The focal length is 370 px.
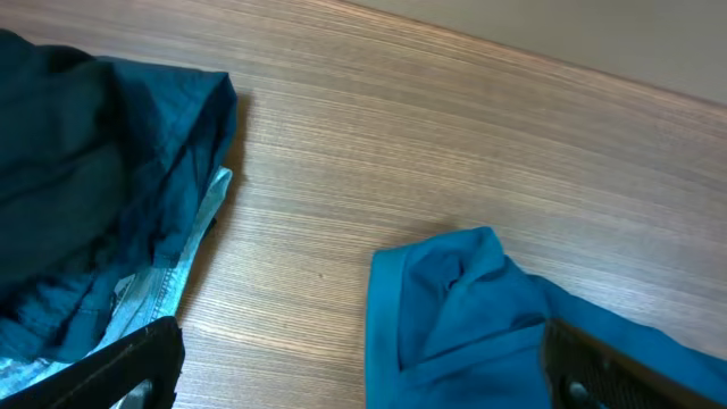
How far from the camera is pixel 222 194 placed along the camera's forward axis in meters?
0.360

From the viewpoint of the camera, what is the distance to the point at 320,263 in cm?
38.4

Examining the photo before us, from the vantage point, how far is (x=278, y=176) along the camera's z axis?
15.29 inches

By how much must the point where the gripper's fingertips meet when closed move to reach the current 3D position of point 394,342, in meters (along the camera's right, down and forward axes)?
(0.031, 0.097, 0.256)

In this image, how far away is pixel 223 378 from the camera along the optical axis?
36.4 centimetres

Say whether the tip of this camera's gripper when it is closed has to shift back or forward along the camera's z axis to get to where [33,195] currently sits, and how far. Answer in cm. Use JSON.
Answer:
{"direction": "forward", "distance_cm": 15.0}

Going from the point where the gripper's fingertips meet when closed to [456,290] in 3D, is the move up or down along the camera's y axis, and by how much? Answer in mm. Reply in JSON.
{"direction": "down", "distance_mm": 49}

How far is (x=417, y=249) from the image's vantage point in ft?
1.186

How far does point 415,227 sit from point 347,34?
0.746ft

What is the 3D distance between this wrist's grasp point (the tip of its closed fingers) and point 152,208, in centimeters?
27.4

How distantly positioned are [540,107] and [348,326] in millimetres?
328

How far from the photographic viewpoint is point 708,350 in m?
0.418

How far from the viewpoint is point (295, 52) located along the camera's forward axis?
40.3 centimetres

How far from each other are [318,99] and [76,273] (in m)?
0.266

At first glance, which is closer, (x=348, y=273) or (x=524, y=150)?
(x=348, y=273)

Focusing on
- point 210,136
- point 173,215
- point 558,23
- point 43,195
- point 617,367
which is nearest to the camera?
point 617,367

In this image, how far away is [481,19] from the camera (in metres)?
0.393

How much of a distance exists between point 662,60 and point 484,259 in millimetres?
293

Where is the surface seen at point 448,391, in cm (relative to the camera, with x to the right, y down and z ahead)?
(8.1, 17.9, 35.2)

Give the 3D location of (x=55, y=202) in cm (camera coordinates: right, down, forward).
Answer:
(-21.1, -0.2, 24.9)

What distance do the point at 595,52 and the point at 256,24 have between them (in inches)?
14.78

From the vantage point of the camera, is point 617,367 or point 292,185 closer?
point 617,367

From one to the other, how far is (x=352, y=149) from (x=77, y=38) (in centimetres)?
31.1

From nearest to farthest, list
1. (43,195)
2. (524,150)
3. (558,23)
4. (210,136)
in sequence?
(43,195) → (210,136) → (558,23) → (524,150)

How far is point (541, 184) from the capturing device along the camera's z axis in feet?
1.364

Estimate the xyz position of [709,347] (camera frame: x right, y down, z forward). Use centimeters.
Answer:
(39.6, 16.2, 41.8)
